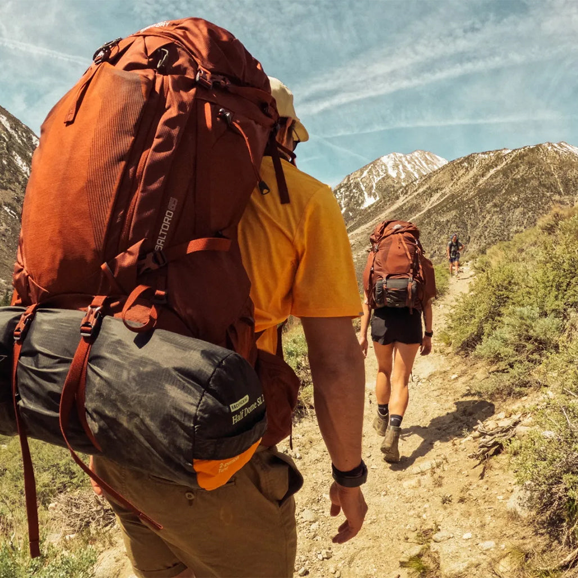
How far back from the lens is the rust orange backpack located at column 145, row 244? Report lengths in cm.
96.5 cm
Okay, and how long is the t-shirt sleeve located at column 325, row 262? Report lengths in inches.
8.8 in
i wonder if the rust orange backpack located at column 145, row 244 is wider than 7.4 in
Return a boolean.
true
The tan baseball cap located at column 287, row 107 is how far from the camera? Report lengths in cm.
123.4 cm
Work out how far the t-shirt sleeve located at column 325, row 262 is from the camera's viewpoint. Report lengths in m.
1.080 m
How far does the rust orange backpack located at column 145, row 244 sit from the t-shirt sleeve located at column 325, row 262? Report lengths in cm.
30.8 cm
